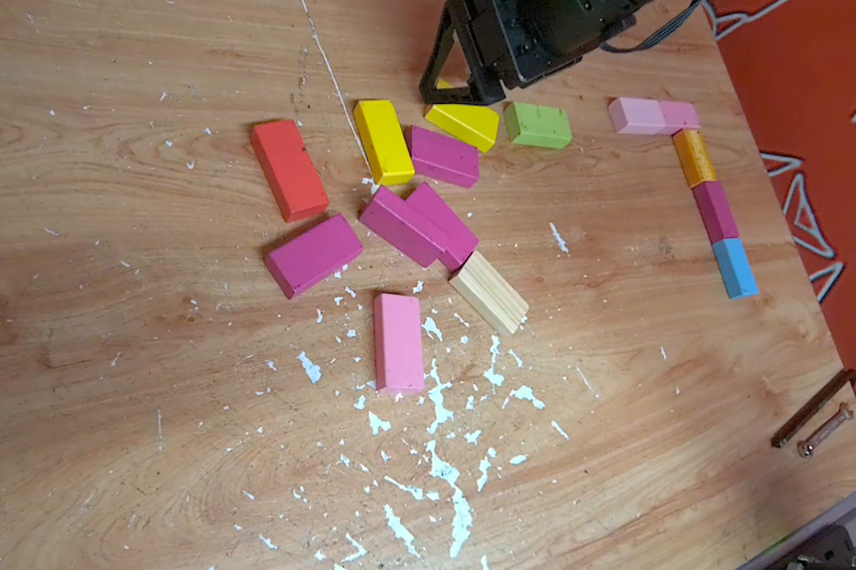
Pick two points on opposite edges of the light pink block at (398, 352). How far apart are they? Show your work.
Real size: about 6.2 cm
Edge pixels: (397, 295), (400, 392)
Size in the image = sqrt((400 - 397)^2 + (392 - 295)^2) = 97 px
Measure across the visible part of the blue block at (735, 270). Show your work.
Real size: about 5.7 cm
Edge pixels: (725, 239), (744, 296)
Size in the image = sqrt((744 - 725)^2 + (296 - 239)^2) = 60 px
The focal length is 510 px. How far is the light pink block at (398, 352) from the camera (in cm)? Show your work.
Distance = focal length * real size / size in the image = 510 * 6.2 / 97 = 32.6 cm
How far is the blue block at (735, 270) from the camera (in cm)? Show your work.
Distance = focal length * real size / size in the image = 510 * 5.7 / 60 = 48.5 cm
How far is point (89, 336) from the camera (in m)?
0.27
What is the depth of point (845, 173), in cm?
59.9
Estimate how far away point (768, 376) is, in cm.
50.8
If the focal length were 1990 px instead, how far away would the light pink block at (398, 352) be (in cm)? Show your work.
Distance = focal length * real size / size in the image = 1990 * 6.2 / 97 = 127.2 cm
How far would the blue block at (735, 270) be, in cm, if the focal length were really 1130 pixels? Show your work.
Distance = focal length * real size / size in the image = 1130 * 5.7 / 60 = 107.3 cm
